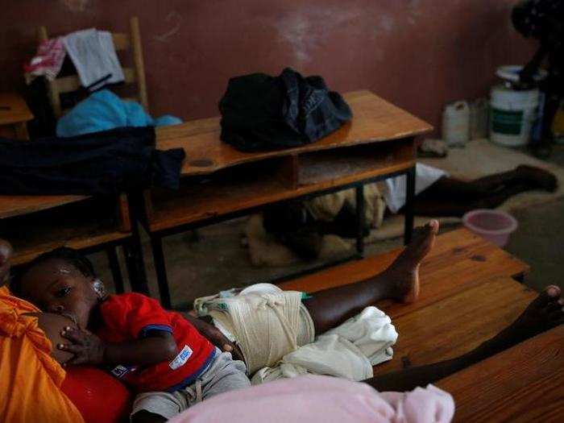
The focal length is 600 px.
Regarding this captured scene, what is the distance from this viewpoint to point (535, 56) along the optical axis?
14.9 feet

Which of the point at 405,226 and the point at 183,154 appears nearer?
the point at 183,154

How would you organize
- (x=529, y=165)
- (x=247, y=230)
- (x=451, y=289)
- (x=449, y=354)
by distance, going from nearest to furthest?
(x=449, y=354)
(x=451, y=289)
(x=247, y=230)
(x=529, y=165)

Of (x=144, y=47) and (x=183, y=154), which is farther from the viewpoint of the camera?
(x=144, y=47)

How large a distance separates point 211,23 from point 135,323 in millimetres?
2789

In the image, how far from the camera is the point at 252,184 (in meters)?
2.70

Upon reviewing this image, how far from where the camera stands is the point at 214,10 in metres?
3.90

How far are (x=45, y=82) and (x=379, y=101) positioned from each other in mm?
1874

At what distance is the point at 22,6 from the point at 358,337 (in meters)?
2.72

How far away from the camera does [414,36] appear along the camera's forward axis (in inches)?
183

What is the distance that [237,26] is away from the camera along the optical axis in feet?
13.2

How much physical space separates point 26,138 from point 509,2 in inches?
150

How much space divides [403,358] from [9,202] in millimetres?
1452

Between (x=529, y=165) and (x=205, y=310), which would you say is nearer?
(x=205, y=310)

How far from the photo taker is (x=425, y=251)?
2.21m

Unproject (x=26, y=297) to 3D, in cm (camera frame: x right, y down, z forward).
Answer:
(-68, 23, 162)

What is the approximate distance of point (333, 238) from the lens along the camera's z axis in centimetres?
362

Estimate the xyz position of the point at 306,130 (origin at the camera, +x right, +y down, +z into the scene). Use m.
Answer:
(0.10, -0.34, 2.50)

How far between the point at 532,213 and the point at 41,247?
299cm

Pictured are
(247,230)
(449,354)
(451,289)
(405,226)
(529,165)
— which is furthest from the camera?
(529,165)

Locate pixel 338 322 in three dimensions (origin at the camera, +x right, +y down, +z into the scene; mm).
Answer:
(197, 385, 2090)

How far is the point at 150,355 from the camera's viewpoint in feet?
5.00

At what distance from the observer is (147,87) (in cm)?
390
